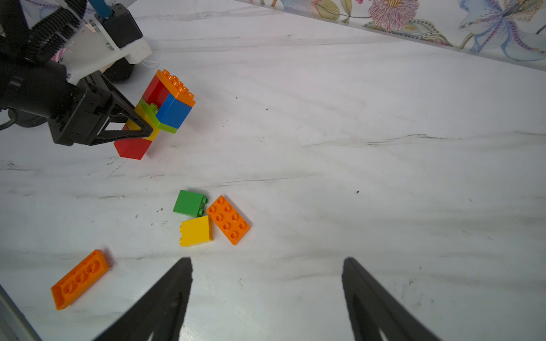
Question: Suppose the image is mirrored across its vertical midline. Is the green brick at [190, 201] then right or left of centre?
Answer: right

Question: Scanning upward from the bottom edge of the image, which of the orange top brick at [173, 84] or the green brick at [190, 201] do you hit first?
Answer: the green brick

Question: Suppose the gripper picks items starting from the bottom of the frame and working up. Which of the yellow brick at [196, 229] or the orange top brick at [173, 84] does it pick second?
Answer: the orange top brick

